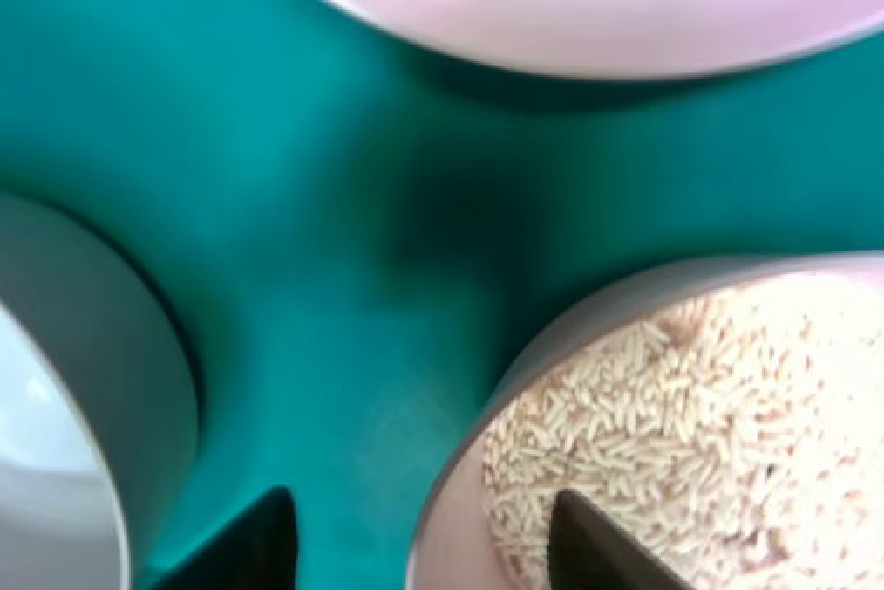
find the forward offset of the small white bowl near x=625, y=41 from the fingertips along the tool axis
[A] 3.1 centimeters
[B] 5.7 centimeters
[A]
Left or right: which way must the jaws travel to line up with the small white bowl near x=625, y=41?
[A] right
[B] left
[A]
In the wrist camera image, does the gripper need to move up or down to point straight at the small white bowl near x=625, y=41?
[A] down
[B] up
[B]
